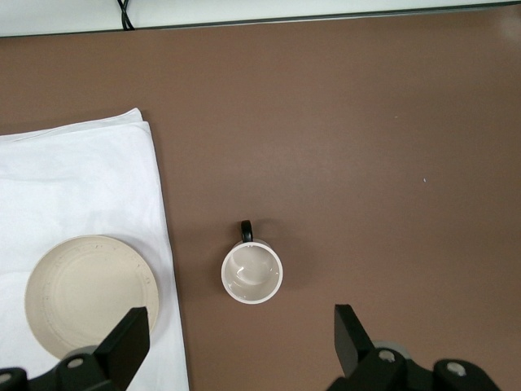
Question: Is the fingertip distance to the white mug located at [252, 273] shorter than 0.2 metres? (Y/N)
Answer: N

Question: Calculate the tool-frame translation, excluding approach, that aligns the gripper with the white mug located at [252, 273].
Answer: left 0.003 metres and down 0.123 metres

